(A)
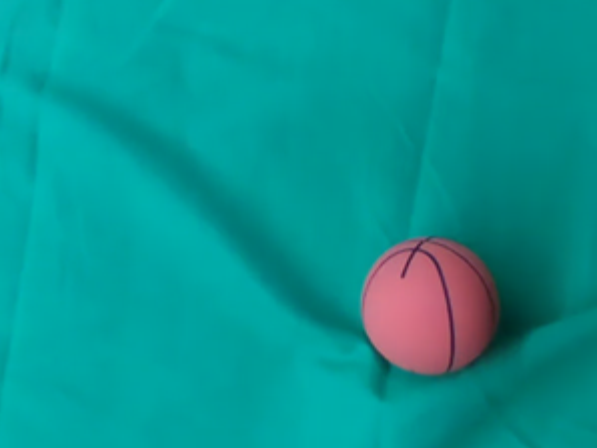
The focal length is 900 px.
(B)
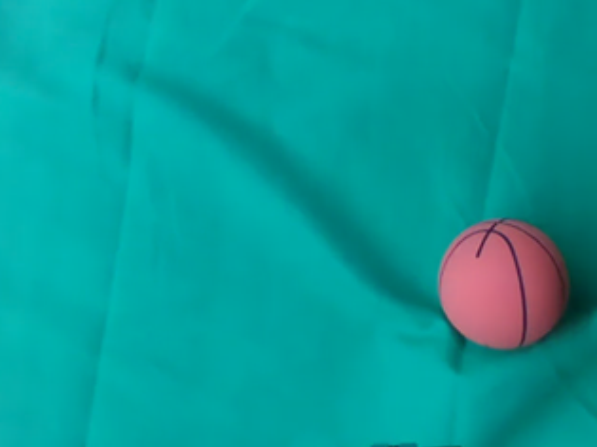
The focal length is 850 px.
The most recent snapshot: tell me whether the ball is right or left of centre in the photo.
Right
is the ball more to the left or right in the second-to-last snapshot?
Right
